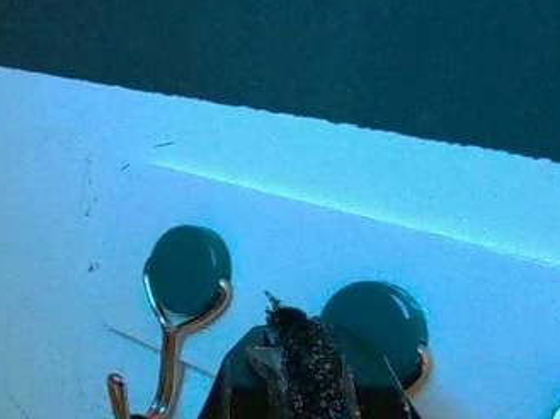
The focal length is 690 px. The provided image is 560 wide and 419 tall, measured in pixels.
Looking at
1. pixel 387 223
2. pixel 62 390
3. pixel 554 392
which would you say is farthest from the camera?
pixel 62 390

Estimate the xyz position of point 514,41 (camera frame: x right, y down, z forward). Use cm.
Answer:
(4.3, -3.0, 13.2)

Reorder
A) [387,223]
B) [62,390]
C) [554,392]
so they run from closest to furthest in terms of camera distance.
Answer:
[554,392] < [387,223] < [62,390]

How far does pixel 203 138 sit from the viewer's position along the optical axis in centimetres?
15.7

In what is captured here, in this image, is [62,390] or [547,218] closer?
[547,218]

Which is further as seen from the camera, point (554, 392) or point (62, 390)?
point (62, 390)

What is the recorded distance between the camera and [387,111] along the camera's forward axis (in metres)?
0.14

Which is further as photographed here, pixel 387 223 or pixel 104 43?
pixel 104 43

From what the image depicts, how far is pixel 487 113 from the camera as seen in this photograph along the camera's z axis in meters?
0.13

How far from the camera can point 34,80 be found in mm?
186

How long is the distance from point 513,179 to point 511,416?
4.1 cm

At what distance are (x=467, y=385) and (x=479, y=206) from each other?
3.2 cm

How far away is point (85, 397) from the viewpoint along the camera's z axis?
15.5 centimetres

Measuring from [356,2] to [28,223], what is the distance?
0.324ft

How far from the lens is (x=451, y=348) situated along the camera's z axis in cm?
12.2

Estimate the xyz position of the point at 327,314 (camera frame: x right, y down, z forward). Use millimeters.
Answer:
(9, 20, 130)

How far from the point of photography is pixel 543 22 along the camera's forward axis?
5.16 inches

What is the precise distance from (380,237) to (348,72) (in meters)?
0.04

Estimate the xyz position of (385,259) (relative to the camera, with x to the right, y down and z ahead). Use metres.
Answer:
(0.020, 0.010, 0.132)

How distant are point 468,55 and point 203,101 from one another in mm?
58

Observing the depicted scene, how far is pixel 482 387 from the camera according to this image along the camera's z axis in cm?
11.8

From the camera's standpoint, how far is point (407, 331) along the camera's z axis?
12.4 centimetres

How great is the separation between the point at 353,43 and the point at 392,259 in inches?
1.82
